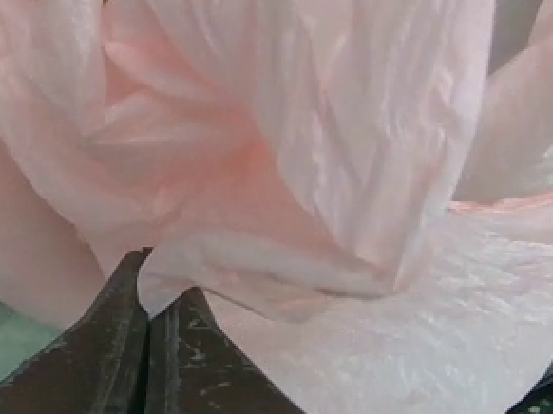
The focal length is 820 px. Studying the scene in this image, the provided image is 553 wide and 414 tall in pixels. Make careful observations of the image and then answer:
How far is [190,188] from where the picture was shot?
0.146 metres

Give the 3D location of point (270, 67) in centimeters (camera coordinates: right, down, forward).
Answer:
(-0.1, -2.0, 11.9)

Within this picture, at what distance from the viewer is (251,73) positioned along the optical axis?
0.398ft

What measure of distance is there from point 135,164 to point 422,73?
2.30 inches

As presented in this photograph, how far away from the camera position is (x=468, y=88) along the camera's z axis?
0.380ft

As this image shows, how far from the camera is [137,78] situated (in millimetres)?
141

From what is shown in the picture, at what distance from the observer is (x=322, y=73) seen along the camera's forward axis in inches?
4.56

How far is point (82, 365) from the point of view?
3.58 inches

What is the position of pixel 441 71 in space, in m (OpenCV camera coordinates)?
(0.022, -0.019, 0.115)

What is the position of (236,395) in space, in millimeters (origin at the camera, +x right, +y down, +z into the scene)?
(-4, 19, 85)

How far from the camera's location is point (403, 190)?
4.62 inches

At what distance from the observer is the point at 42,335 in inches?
9.46

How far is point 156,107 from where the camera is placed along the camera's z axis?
142 mm
